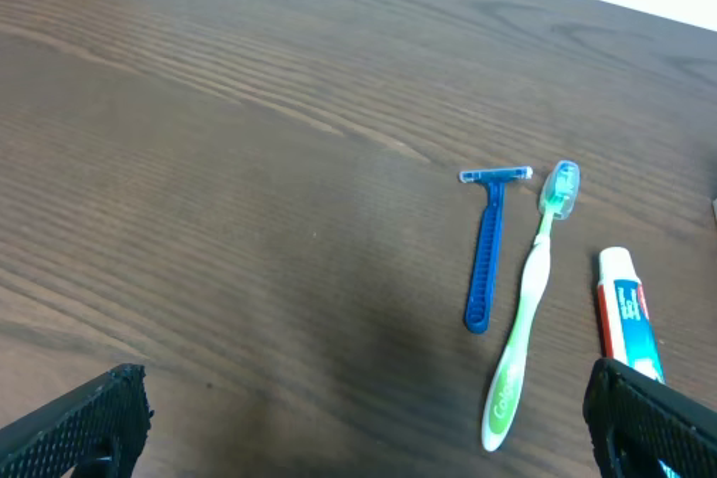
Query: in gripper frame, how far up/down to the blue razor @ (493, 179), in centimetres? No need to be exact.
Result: 3 centimetres down
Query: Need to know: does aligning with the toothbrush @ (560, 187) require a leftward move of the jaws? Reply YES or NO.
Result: NO
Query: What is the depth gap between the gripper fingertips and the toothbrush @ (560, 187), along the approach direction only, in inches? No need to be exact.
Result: 8 inches
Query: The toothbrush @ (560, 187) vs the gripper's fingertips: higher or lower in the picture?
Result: higher
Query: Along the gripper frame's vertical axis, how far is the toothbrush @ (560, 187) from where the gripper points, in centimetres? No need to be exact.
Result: 3 centimetres down
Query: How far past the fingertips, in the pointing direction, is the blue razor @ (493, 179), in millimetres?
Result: 209 millimetres
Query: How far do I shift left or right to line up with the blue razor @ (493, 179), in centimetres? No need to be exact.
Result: 9 centimetres right
